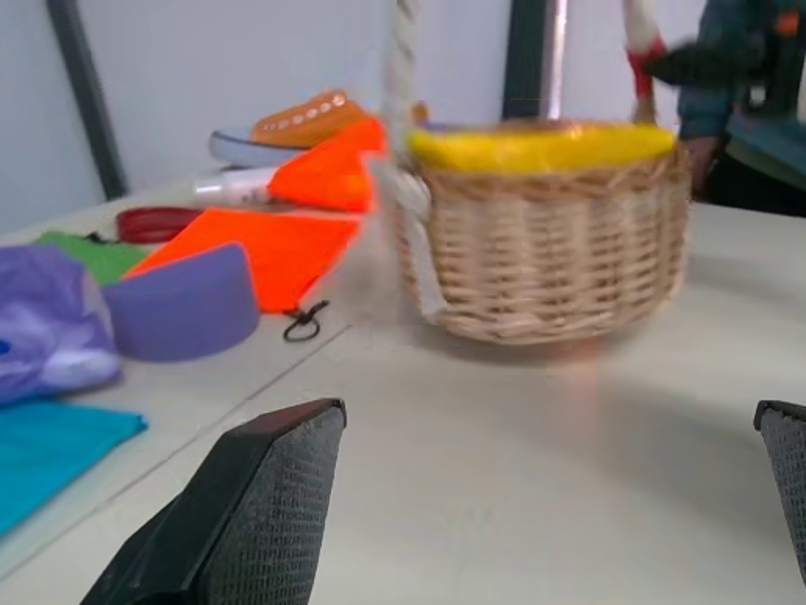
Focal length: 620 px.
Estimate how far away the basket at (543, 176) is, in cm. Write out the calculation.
Real span ~ 18.4 cm
Endpoints: (384, 168), (690, 184)
Span in the image = sqrt((690 - 384)**2 + (184 - 168)**2) = 306 px
Depth = focal length * real span / span in the image = 620 * 18.4 / 306 = 37.3 cm
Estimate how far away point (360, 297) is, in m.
0.476
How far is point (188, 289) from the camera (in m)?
0.380
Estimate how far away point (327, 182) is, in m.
0.647
